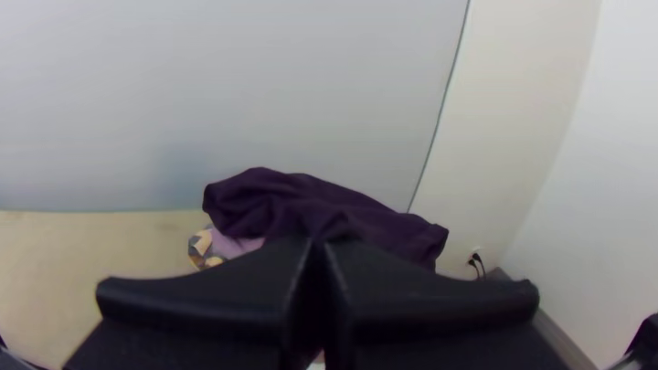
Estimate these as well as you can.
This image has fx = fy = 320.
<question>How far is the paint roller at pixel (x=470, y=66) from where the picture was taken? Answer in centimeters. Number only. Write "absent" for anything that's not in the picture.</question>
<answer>absent</answer>
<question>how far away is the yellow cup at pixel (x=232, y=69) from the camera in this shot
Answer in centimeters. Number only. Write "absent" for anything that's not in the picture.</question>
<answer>absent</answer>
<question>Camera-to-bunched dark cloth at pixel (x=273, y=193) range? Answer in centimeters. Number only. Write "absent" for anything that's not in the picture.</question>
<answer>30.8</answer>
